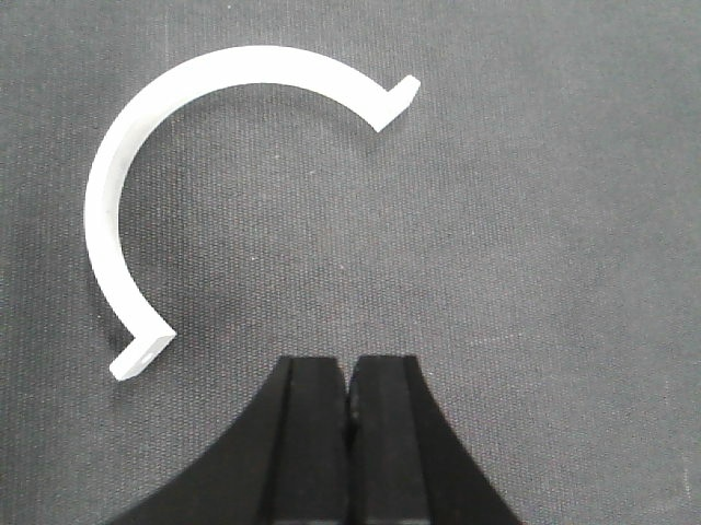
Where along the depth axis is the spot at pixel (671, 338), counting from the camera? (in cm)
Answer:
29.9 centimetres
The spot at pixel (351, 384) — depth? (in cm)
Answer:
9.5 centimetres
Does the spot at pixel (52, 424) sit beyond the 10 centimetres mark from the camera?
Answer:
yes
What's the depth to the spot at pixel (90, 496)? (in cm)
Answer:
24.0 centimetres
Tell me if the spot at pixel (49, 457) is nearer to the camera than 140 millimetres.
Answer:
no
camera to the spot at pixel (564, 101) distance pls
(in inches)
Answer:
12.5 inches
